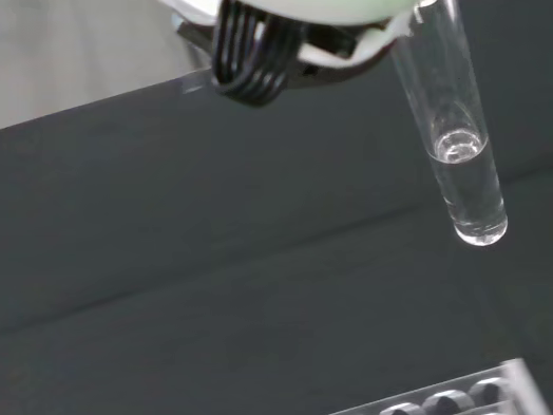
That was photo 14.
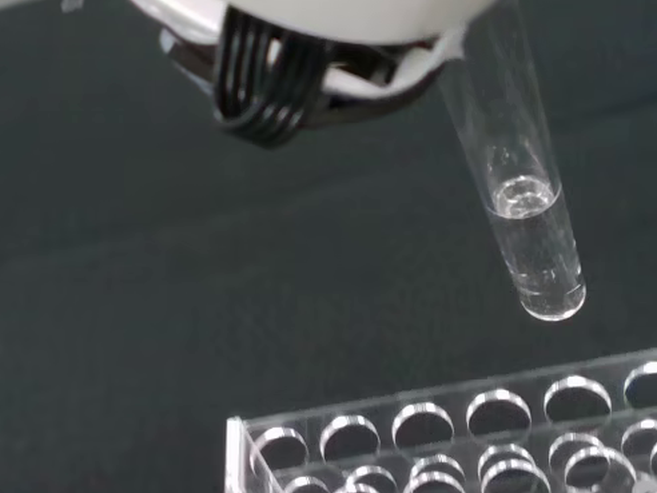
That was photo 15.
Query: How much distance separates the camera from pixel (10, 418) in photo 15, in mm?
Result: 389
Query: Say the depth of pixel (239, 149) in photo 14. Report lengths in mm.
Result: 639
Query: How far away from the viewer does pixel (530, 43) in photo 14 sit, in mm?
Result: 674
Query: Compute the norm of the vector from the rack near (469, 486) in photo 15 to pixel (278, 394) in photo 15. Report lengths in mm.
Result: 101
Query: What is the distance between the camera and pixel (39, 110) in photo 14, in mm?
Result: 841
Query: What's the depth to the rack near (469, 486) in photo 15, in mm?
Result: 297
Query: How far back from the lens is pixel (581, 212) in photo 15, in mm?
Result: 397
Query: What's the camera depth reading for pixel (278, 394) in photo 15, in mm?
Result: 364
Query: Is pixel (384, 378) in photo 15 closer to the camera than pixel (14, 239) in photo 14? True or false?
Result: true
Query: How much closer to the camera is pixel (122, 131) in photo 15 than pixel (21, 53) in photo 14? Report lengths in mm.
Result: 438
